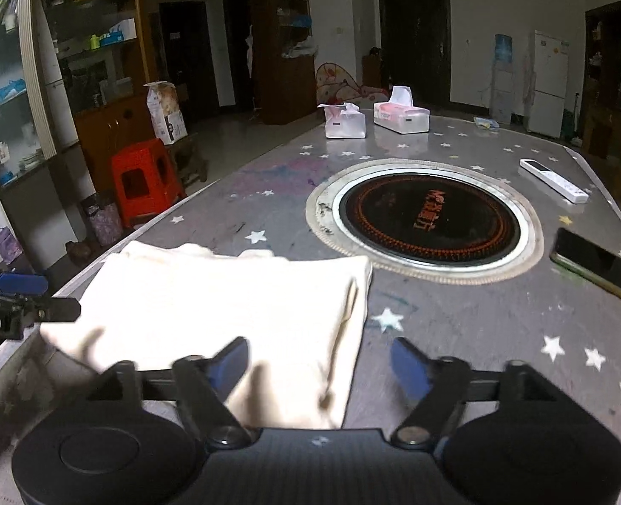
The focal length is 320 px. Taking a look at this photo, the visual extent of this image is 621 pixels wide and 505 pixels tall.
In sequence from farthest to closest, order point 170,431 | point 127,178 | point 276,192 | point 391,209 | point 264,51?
point 264,51 → point 127,178 → point 276,192 → point 391,209 → point 170,431

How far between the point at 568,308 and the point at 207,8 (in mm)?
5447

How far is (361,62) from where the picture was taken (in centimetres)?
364.8

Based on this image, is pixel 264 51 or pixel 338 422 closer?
pixel 338 422

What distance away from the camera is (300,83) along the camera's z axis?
362.5cm

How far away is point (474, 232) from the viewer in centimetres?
33.6

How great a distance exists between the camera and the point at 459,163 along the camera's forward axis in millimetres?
507

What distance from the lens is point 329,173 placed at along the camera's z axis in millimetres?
488

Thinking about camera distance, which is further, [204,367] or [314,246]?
[314,246]

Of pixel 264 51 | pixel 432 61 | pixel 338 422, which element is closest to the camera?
pixel 338 422

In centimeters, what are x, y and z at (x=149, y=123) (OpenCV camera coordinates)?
(-114.1, -92.5, 190.2)

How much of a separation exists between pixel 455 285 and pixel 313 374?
0.538 ft

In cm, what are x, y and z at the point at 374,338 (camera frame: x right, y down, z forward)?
(4.8, 6.4, 22.7)

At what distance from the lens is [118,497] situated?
0.103 feet

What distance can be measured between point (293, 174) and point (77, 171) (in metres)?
1.652

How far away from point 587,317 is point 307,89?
417.4cm

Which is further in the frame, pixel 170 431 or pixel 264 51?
pixel 264 51

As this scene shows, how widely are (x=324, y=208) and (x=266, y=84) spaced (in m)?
3.668

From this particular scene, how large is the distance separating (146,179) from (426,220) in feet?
5.774

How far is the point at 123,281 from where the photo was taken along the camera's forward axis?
0.873 ft

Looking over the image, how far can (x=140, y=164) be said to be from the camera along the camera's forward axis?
1627 mm

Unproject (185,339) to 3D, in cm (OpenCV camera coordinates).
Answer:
(-9.1, 6.2, 21.1)

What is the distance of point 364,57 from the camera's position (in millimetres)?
3672
